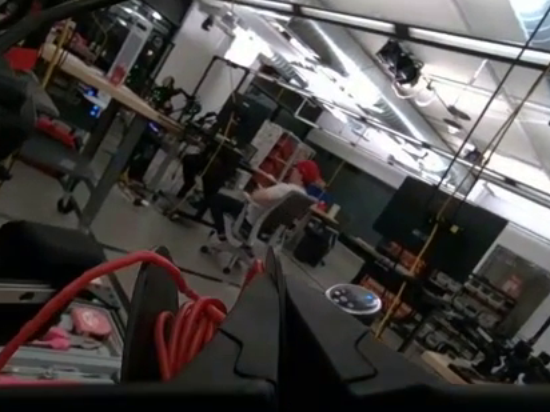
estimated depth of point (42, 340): 0.529 m
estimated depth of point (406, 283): 2.491 m
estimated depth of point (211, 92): 5.133 m
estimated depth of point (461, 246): 2.441 m
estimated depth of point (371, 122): 5.328 m
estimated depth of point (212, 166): 4.372 m
